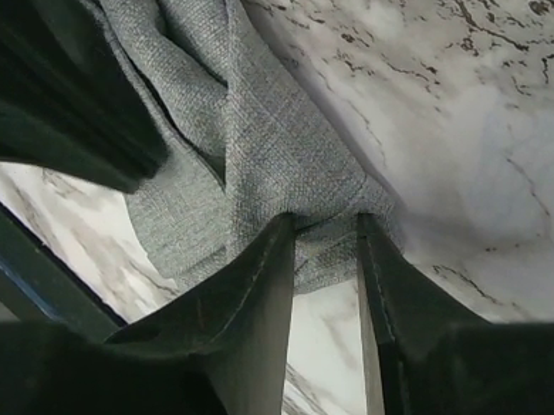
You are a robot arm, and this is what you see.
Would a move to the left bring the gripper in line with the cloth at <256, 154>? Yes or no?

yes

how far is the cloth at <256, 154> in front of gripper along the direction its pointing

Estimated 1.2 centimetres.

